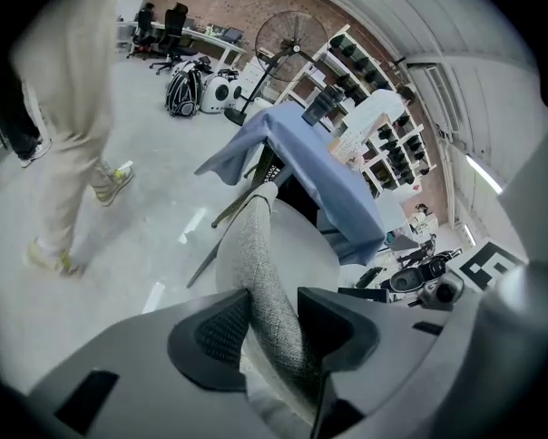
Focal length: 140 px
Q: Which one is more in the foreground, pixel (x=381, y=179) or pixel (x=202, y=248)?
A: pixel (x=202, y=248)
Q: Need to know the nearer one: pixel (x=178, y=252) or pixel (x=353, y=272).
A: pixel (x=178, y=252)
Q: Let me know the depth of pixel (x=226, y=211).
A: 658 millimetres
Q: Tell me the distance from the camera to pixel (x=316, y=195).
A: 382 millimetres
Q: Distance between pixel (x=202, y=248) and pixel (x=226, y=211) please
A: 235 millimetres
Q: Are the camera and pixel (x=220, y=110) separated by more than 600 millimetres? Reply YES or NO.
A: YES
Q: Judging from the image, how far is pixel (x=353, y=272) from pixel (x=178, y=252)?
A: 1917 millimetres
